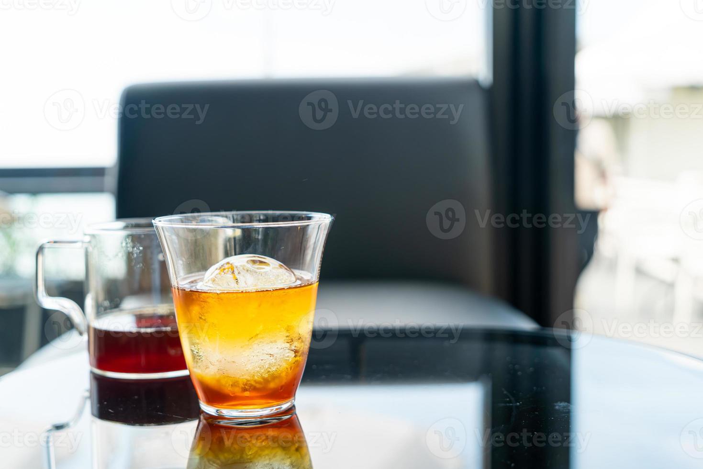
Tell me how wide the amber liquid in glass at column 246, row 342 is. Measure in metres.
~0.060 meters
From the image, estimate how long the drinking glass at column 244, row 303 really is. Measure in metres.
~0.097 meters
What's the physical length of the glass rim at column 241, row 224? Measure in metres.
~0.087 meters
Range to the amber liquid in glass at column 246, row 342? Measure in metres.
~0.448 meters
